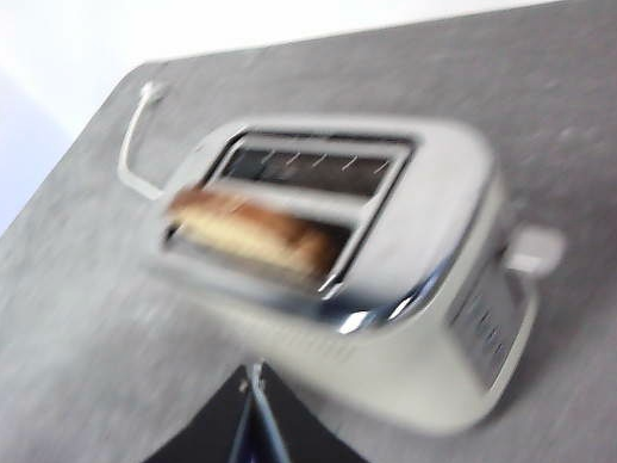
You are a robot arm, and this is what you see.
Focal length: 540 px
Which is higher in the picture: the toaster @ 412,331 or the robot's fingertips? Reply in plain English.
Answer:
In the picture, the toaster @ 412,331 appears higher than the robot's fingertips.
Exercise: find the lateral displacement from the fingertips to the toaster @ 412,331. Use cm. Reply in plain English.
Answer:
It's 8.1 cm to the right.
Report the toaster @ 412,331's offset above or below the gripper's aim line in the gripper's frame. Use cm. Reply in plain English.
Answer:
Move 5.5 cm down.
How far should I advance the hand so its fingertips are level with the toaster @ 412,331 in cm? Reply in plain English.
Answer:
Approx. 14.3 cm.
